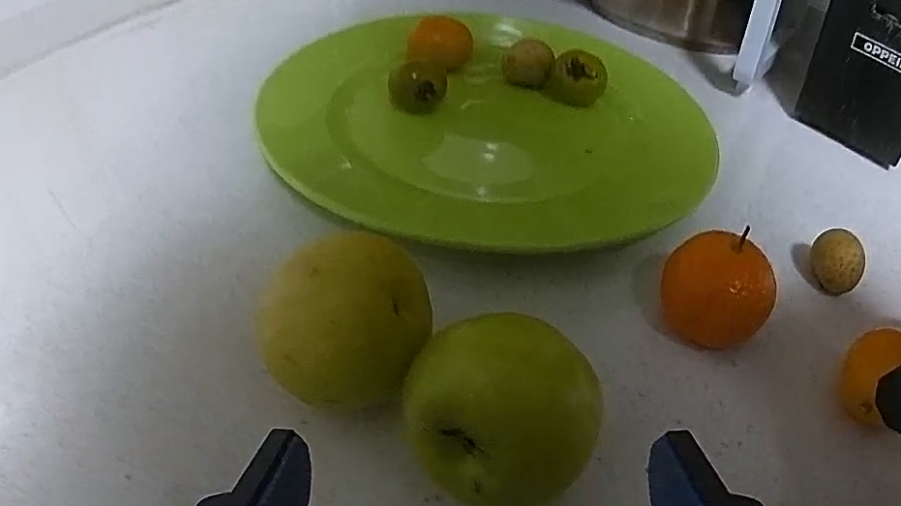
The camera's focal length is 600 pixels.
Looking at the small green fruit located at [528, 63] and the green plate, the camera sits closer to the green plate.
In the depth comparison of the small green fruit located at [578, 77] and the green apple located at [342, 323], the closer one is the green apple.
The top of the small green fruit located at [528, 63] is 2.8 cm above the work surface.
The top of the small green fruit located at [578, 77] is 3.1 cm above the work surface.
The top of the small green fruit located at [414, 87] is 2.7 cm above the work surface.
